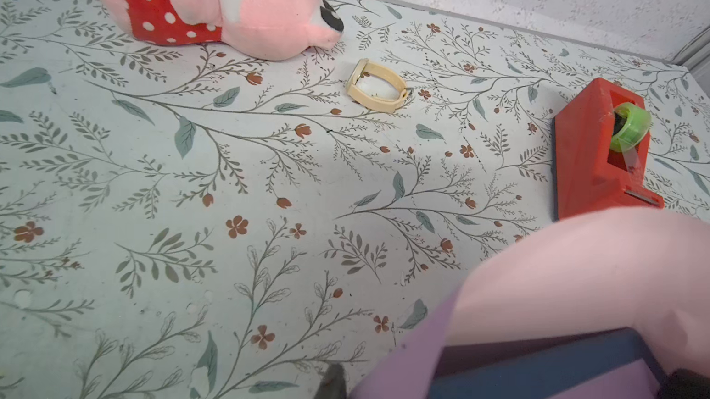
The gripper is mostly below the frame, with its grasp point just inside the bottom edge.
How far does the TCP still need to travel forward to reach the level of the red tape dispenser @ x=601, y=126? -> 23.6 cm
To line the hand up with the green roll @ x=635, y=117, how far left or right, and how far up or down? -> right 25.5 cm; up 2.5 cm
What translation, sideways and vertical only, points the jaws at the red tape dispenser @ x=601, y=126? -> right 22.8 cm; up 1.6 cm
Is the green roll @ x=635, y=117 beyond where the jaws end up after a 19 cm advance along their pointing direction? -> yep
